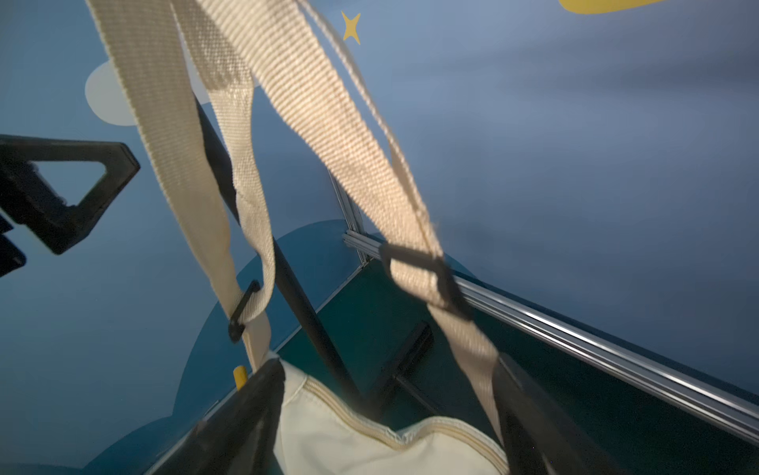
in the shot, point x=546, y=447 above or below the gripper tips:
below
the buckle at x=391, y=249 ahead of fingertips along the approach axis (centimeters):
3.2
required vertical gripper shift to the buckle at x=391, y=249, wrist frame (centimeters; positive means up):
3.2
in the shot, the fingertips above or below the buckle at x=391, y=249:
below
